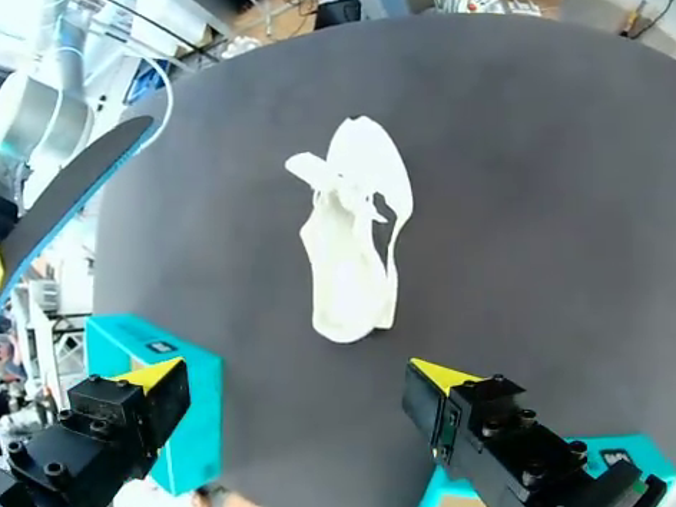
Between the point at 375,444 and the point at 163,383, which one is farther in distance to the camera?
the point at 375,444

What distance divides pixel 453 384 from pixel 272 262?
42.0 centimetres

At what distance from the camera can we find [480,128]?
14.22 inches

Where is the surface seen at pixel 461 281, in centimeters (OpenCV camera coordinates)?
(16.0, 3.6, 36.6)

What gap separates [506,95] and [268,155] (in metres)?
0.400

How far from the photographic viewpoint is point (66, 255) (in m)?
1.666

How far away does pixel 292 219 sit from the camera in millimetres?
468

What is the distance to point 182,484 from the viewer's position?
39.9 cm

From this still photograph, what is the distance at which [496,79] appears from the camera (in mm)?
349

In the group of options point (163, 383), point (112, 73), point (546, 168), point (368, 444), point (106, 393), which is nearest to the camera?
point (106, 393)

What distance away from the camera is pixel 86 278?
6.175 ft

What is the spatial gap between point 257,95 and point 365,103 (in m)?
0.229

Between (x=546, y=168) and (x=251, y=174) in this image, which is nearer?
(x=546, y=168)

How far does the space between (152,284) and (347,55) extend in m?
0.639

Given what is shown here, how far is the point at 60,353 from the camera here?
6.377 feet

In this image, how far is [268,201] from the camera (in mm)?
489

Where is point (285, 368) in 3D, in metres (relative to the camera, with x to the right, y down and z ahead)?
(-0.080, 0.186, 0.459)

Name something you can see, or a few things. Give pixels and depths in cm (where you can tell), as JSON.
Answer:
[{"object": "insole", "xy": [72, 192]}, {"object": "white shoe", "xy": [351, 242], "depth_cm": 34.5}]
